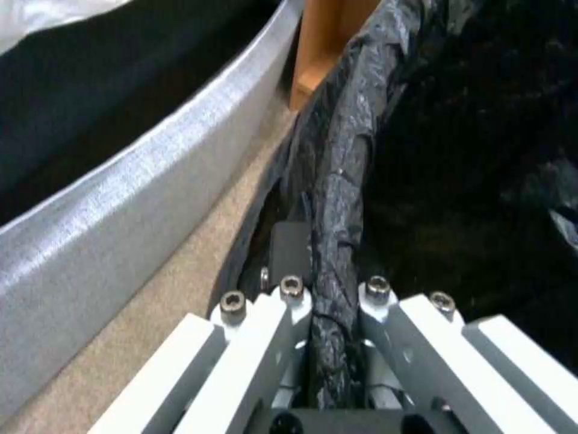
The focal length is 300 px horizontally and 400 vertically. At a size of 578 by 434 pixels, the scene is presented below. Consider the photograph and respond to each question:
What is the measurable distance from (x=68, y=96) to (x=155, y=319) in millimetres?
271

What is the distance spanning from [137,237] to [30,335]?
13.4cm

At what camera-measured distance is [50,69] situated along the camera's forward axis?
0.251 meters

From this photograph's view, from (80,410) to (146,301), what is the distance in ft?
0.430

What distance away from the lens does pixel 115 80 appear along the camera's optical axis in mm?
309

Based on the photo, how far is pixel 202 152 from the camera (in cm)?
44.0

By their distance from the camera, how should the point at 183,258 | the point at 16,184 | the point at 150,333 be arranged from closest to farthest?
the point at 16,184 → the point at 150,333 → the point at 183,258

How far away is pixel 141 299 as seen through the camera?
46.2cm

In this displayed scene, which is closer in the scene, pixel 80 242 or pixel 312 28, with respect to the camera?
pixel 80 242

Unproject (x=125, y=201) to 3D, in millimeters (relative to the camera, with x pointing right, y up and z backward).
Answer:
(-193, 13, -345)

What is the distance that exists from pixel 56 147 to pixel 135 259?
0.166m

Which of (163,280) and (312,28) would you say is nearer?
(163,280)

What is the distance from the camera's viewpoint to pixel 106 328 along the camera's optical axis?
0.432 m

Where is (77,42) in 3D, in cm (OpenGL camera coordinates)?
(-19.1, 11.7, -26.2)

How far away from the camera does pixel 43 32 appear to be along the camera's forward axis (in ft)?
0.766

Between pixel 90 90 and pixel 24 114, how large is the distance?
0.058 meters

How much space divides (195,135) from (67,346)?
26.8cm

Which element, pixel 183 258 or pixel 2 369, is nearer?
pixel 2 369

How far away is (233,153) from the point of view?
54.8 centimetres

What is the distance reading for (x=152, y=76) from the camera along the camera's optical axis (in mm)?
349

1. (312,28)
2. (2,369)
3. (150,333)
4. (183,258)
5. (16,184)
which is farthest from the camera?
(312,28)

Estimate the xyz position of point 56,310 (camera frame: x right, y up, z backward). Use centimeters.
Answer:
(-26.5, -8.1, -33.1)

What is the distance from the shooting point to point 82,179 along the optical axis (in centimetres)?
31.7
